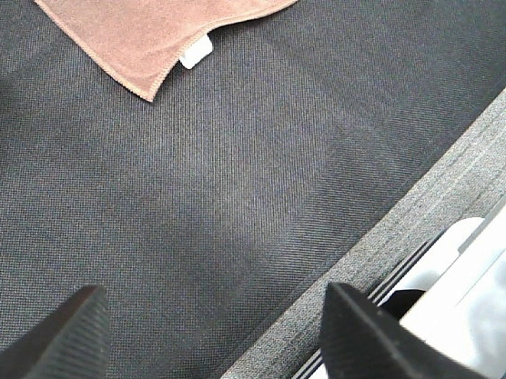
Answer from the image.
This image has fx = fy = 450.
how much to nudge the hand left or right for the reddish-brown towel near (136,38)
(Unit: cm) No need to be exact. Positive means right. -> -6
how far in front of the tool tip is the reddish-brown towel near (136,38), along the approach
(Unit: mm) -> 310
